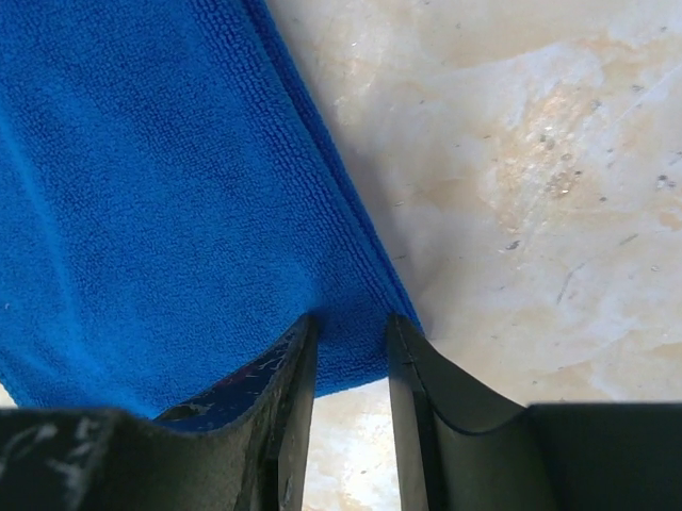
1. For this image, determine the depth of point x=129, y=389.
184 mm
2. Checking: how far is point x=265, y=164 from my camera right now?
133 mm
3. Of point x=325, y=352 and point x=253, y=376, which is a longer way from the camera?
Point x=325, y=352
